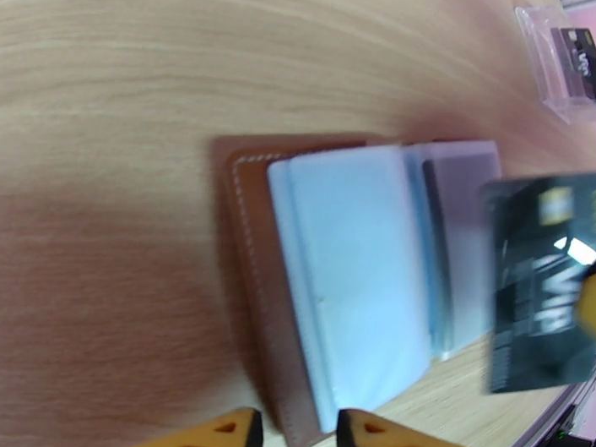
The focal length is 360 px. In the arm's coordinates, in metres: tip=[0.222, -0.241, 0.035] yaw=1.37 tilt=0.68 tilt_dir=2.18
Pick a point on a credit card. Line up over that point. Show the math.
Credit card: at (544, 287)
Spot straight below the gripper: (267, 395)
Error right in the image ~ 0.080 m
Error up in the image ~ 0.036 m
Image right, in the arm's axes = (cos(yaw), sin(yaw)) = (cos(1.37), sin(1.37)) = (0.199, 0.980)
Image up, in the arm's axes = (-sin(yaw), cos(yaw)) = (-0.980, 0.199)
Move = error right * image right + error up * image up = 0.080 * (0.199, 0.980) + 0.036 * (-0.980, 0.199) = (-0.019, 0.086) m
New position = tip + move = (0.222, -0.241) + (-0.019, 0.086) = (0.203, -0.155) m
Distance to move = sqrt((-0.019)**2 + 0.086**2) = 0.088 m
Lined up before the move (within 0.02 m)? 0.088 >= 0.02, so no
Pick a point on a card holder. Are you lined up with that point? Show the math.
Card holder: at (247, 262)
Spot straight below the gripper: (267, 395)
Error right in the image ~ -0.007 m
Error up in the image ~ 0.044 m
Image right, in the arm's axes = (cos(yaw), sin(yaw)) = (cos(1.37), sin(1.37)) = (0.199, 0.980)
Image up, in the arm's axes = (-sin(yaw), cos(yaw)) = (-0.980, 0.199)
Move = error right * image right + error up * image up = -0.007 * (0.199, 0.980) + 0.044 * (-0.980, 0.199) = (-0.045, 0.002) m
New position = tip + move = (0.222, -0.241) + (-0.045, 0.002) = (0.177, -0.239) m
Distance to move = sqrt((-0.045)**2 + 0.002**2) = 0.045 m
Lined up (within 0.02 m)? 0.045 >= 0.02, so no
